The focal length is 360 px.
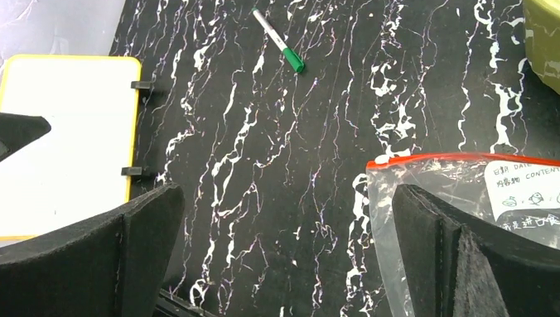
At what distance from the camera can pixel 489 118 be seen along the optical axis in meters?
0.334

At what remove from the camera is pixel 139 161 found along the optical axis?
60.1 centimetres

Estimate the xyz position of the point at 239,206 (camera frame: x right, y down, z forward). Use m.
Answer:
(-0.051, 0.062, 0.475)

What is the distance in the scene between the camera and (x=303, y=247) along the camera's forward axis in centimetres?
41.5

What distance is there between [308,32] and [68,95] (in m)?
0.399

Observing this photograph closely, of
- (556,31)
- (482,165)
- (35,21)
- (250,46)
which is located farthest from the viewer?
(35,21)

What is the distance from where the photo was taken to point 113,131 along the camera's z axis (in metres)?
0.582

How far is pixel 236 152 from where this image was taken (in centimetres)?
49.6

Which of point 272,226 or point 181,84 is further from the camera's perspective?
point 181,84

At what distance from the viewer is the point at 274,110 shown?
18.74 inches

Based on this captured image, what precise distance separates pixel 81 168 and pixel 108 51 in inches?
10.74

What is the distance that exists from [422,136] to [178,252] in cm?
36.2

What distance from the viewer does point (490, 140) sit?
331mm

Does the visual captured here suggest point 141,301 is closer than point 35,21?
Yes

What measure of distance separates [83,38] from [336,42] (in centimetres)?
52.5

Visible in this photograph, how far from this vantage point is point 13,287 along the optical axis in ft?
0.215

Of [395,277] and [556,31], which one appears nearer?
[556,31]

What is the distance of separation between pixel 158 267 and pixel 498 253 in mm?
106

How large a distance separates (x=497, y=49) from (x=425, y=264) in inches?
12.73

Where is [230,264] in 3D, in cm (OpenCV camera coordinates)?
(-6.2, 13.5, 46.6)

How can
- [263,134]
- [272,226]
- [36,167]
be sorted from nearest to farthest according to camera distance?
[272,226] → [263,134] → [36,167]

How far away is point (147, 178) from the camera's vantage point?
58.3 cm

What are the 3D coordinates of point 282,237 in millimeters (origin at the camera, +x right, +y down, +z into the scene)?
(4, 95, 432)
